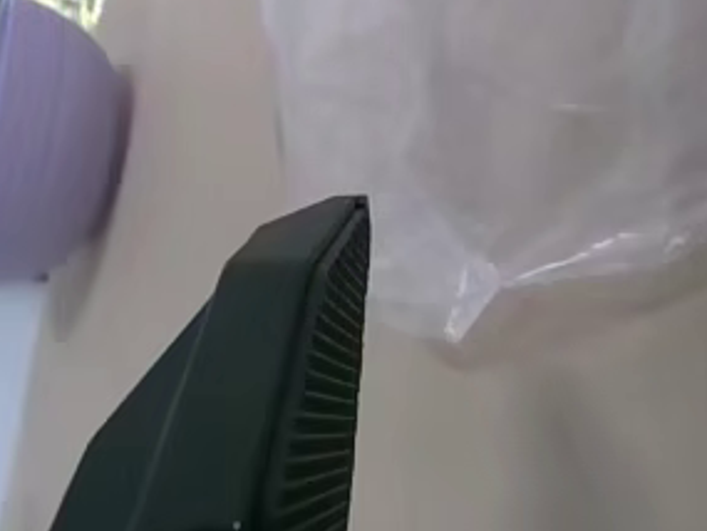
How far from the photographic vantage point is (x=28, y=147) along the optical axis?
0.394m

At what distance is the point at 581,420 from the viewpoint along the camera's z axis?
0.115 metres

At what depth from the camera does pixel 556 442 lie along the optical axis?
0.391ft

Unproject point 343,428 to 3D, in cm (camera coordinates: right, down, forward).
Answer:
(-0.1, 1.3, 8.3)

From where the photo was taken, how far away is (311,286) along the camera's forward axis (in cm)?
7.7

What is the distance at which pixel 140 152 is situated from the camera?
1.405 feet

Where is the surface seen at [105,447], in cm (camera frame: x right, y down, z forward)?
(-1.6, 1.2, 6.8)

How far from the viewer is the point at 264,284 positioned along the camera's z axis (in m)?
0.078

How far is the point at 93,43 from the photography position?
0.423 meters

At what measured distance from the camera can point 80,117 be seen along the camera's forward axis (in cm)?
41.0

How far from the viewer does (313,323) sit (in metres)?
0.075
